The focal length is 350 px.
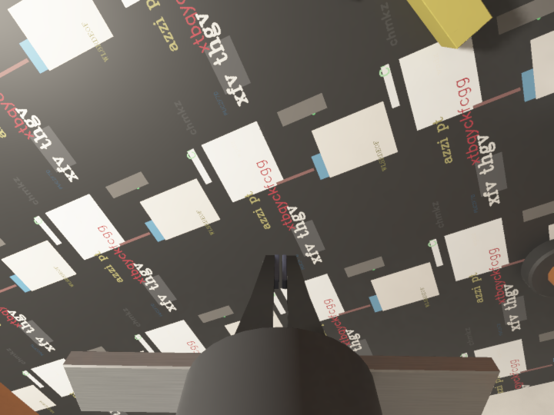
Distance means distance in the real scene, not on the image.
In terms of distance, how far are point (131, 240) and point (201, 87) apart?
0.772 feet

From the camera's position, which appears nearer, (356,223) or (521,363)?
(356,223)

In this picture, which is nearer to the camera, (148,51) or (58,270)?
(148,51)

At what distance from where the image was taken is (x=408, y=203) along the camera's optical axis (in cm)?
45.3

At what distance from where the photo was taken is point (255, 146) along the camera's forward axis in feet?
1.386

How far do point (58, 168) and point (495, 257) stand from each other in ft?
1.937

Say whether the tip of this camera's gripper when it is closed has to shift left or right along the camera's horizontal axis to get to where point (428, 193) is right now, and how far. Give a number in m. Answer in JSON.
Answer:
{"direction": "right", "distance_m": 0.189}

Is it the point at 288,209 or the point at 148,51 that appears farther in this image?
the point at 288,209

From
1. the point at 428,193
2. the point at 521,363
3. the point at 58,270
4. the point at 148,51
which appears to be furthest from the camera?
the point at 521,363

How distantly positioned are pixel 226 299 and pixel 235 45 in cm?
35.3

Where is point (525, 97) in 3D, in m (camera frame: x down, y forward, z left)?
(-0.122, 0.389, -0.274)

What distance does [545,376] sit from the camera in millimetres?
600

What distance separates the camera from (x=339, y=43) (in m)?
0.368

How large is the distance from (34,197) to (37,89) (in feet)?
0.476

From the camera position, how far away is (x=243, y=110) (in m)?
0.403

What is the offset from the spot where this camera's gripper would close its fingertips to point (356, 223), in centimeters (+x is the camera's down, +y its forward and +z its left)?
(-0.5, 29.3, -10.4)

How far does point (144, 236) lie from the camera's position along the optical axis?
48.6 centimetres

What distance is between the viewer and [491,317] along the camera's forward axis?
1.771 feet

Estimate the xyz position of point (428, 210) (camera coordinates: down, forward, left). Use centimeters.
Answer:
(0.4, 45.7, -19.7)

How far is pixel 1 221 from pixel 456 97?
59.9 cm

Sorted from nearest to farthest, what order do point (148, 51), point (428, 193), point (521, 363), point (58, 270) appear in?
point (148, 51), point (428, 193), point (58, 270), point (521, 363)

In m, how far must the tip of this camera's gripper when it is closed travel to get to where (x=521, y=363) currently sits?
0.622

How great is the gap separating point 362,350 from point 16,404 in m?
2.358

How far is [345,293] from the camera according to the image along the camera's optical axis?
0.525 meters

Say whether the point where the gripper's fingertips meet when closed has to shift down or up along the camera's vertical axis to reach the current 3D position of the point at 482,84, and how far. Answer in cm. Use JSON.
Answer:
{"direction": "up", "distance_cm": 16.0}

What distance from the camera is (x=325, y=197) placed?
452 mm

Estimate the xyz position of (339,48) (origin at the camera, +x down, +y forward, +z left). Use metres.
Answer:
(-0.167, 0.370, -0.066)
